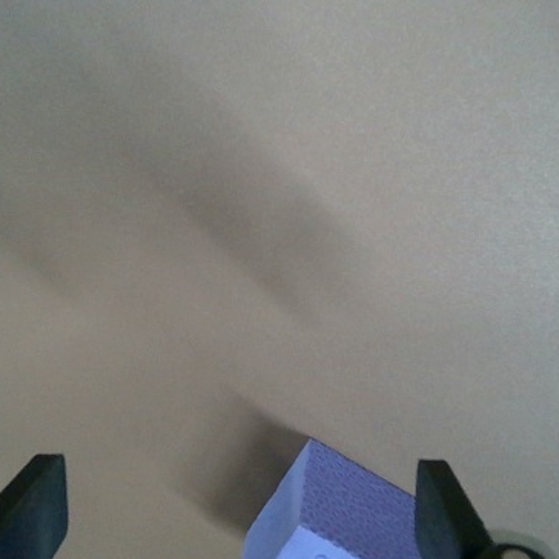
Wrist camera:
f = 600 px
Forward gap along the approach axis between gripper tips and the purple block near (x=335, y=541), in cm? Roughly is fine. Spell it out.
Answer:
Five centimetres
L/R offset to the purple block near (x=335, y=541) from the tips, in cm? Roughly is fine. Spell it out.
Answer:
Right: three centimetres
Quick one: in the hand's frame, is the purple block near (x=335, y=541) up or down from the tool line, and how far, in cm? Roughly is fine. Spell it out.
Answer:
Down: four centimetres
